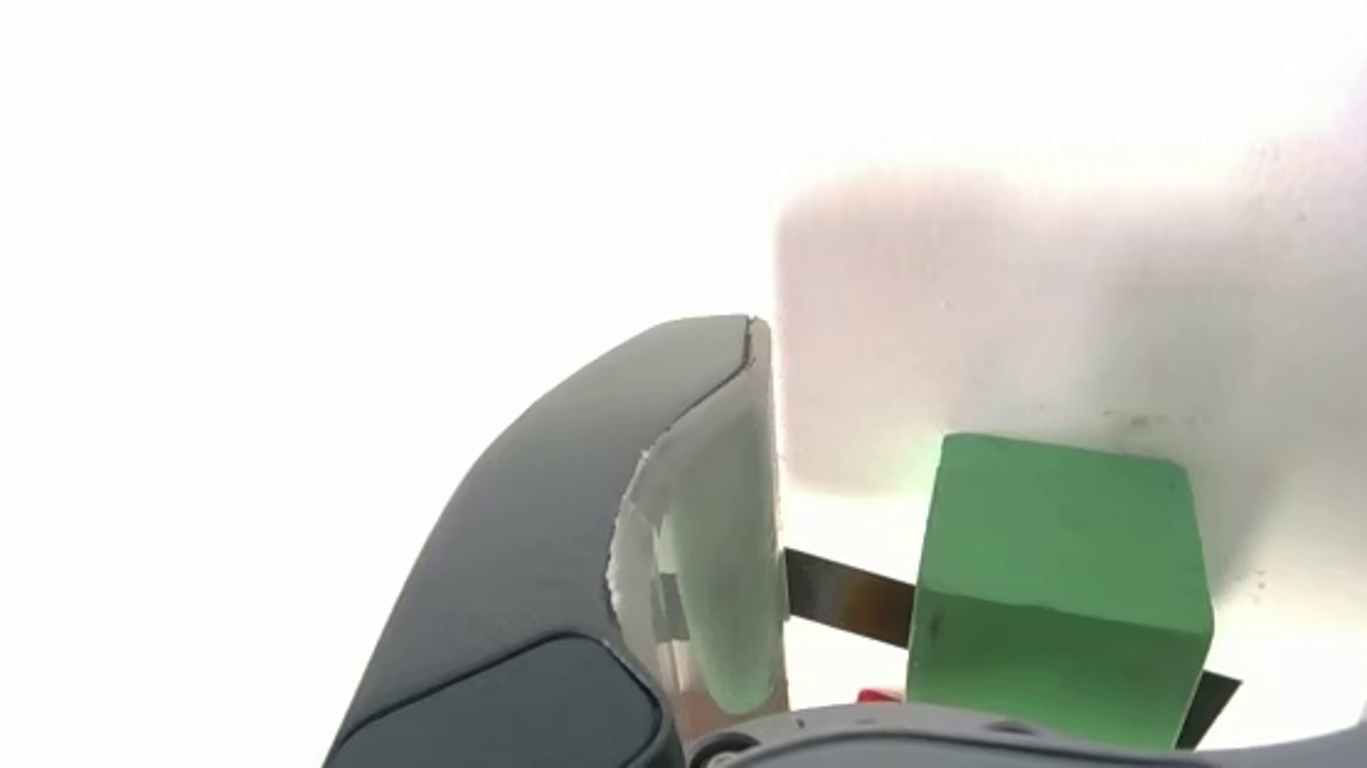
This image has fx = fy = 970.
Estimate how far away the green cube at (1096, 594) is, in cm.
13.0
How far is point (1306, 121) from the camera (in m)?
0.125
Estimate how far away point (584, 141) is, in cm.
15.4
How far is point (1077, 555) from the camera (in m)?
0.139
